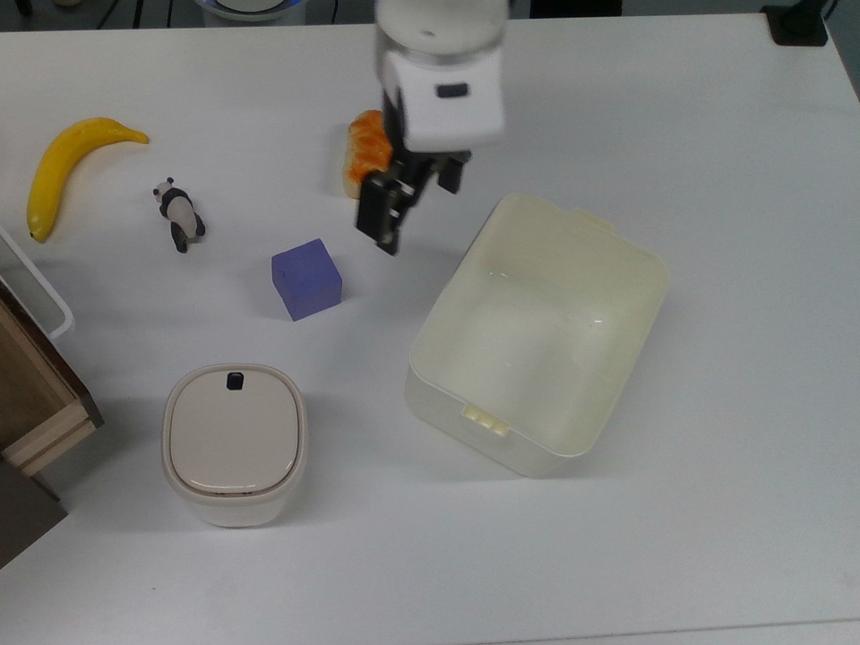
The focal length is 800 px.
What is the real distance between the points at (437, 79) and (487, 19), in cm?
4.7
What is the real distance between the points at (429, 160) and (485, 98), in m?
0.12
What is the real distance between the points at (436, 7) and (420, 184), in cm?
17.0
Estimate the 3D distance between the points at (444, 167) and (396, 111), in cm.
14.7
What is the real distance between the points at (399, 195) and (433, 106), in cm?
13.8
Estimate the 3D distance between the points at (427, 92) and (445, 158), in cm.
15.0
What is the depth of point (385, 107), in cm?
59.1
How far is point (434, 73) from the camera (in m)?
0.52
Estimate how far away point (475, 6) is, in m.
0.49
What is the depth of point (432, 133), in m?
0.51
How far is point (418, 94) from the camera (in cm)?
51.5
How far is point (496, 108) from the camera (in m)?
0.51
